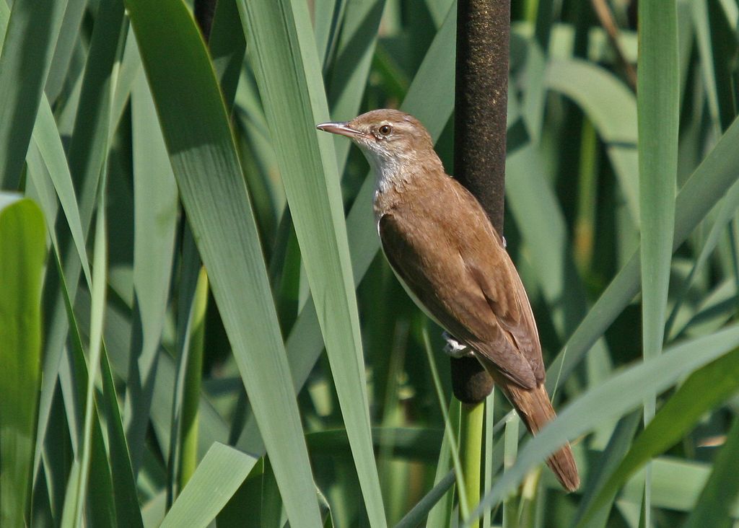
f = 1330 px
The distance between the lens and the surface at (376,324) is 56 cm.
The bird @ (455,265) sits 55 cm from the camera.
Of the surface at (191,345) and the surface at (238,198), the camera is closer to the surface at (238,198).
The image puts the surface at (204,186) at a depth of 36 cm.
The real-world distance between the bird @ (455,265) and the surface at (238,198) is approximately 20 cm.
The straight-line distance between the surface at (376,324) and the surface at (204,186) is 21 cm.
